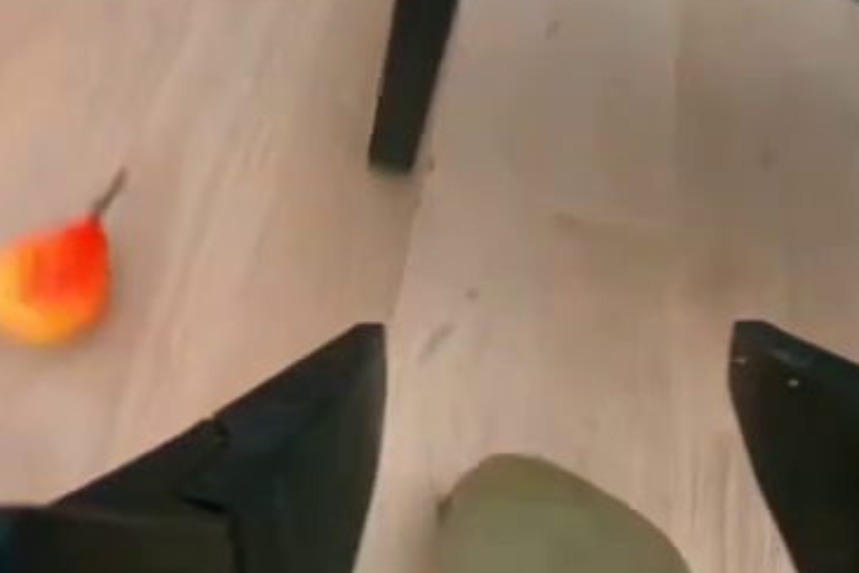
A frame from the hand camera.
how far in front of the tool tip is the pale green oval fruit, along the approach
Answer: The approach depth from the fingertips to the pale green oval fruit is about 4.1 cm.
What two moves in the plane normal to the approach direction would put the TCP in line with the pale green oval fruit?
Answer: The planar move that aligns the end effector with the pale green oval fruit is 0.9 cm right and 8.3 cm down.
